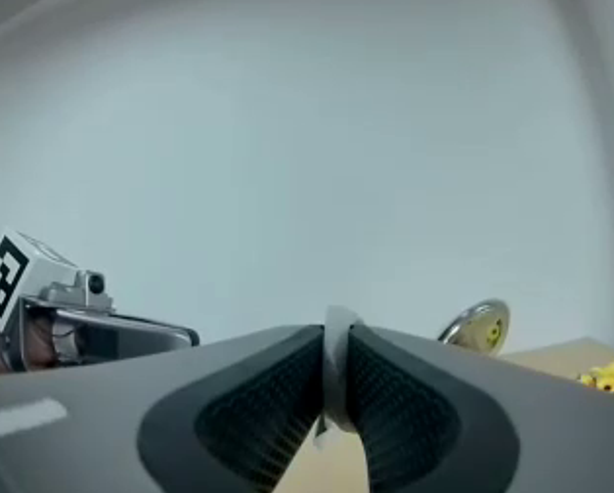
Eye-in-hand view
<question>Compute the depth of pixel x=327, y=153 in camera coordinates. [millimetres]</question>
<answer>1027 millimetres</answer>
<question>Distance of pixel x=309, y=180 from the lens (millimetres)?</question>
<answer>1045 millimetres</answer>
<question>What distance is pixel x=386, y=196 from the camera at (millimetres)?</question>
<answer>987 millimetres</answer>
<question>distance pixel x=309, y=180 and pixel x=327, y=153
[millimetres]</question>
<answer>120 millimetres</answer>
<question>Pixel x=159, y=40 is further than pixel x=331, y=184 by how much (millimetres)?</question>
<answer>156 millimetres</answer>
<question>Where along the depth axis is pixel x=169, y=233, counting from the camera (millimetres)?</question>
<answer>1179 millimetres</answer>
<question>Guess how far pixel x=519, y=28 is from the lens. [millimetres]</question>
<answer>824 millimetres</answer>
